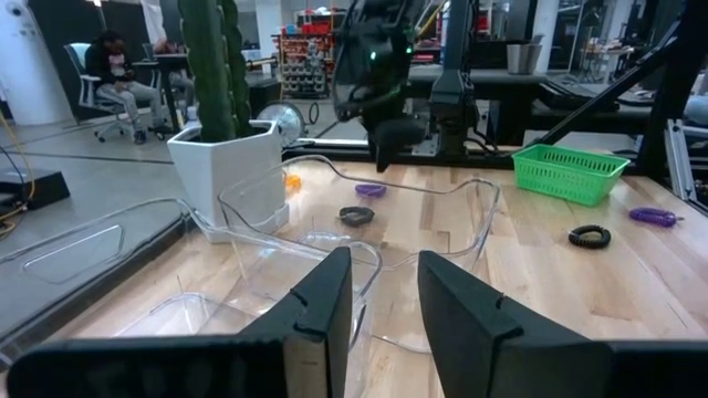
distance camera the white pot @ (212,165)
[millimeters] 430
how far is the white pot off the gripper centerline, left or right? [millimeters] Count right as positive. -185
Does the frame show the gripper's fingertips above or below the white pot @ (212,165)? below
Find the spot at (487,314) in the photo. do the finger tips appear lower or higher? higher
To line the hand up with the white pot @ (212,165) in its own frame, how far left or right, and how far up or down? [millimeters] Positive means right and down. -185, 49
